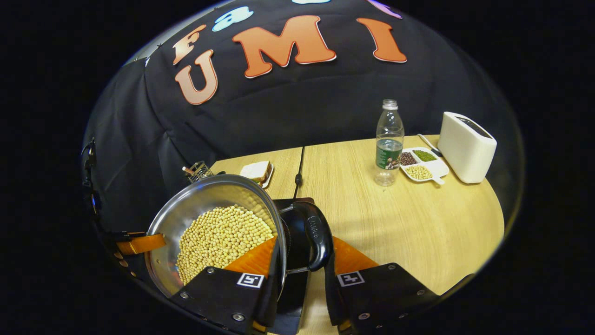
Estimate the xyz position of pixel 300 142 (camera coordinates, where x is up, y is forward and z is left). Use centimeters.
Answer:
(13.7, 62.2, -1.0)

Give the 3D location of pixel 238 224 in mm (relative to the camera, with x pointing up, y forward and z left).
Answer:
(-92, 201, 92)

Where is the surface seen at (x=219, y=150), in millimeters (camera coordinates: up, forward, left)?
(116, 659, 392)

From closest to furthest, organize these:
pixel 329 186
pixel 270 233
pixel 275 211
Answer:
pixel 275 211 < pixel 270 233 < pixel 329 186

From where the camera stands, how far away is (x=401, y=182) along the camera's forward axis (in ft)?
1.033

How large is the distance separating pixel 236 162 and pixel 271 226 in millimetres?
484

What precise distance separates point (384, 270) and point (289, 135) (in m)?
0.598

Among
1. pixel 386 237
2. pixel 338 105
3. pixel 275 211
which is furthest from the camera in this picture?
pixel 338 105

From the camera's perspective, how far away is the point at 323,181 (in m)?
0.394

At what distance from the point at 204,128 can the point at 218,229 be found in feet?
1.962

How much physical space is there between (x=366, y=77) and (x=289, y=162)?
481mm

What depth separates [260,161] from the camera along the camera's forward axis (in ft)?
1.838

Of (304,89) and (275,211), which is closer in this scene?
(275,211)

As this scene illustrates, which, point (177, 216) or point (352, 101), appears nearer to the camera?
point (177, 216)

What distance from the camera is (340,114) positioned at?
0.533m

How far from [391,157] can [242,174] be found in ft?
1.301

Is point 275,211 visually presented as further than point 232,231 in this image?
No

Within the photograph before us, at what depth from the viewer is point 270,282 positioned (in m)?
0.066

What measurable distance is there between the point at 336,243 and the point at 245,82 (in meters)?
0.620

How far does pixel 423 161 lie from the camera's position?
0.319 m

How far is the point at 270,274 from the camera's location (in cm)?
7.5

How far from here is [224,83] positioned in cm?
45.0

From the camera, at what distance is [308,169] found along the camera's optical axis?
0.454m
